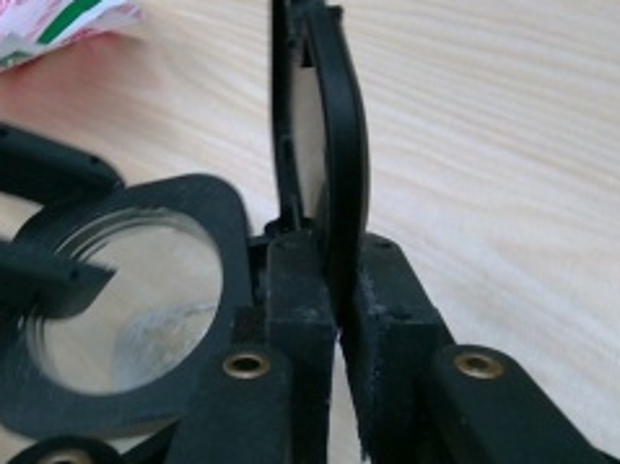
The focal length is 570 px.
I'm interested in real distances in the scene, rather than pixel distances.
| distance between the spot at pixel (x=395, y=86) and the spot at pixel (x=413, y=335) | 9.4 inches |
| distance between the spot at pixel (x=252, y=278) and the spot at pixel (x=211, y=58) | 8.5 inches |
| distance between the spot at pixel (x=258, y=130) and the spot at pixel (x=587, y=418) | 7.6 inches |
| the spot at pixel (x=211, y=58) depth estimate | 12.7 inches |
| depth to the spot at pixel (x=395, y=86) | 11.6 inches |
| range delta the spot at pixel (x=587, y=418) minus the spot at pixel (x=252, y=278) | 2.3 inches |
